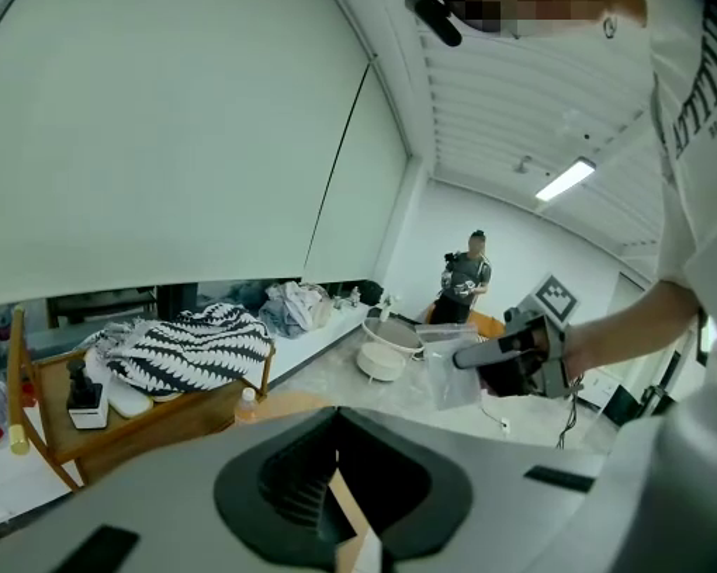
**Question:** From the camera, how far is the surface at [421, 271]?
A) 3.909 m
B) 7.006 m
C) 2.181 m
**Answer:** A

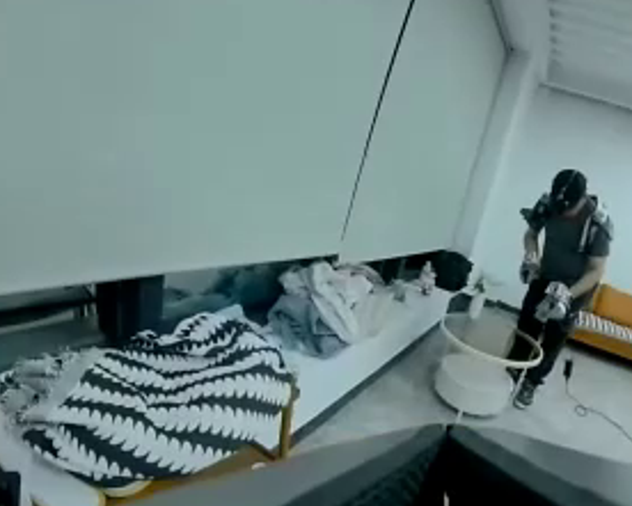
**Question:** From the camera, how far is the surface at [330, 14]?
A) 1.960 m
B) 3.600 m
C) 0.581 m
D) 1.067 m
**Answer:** D

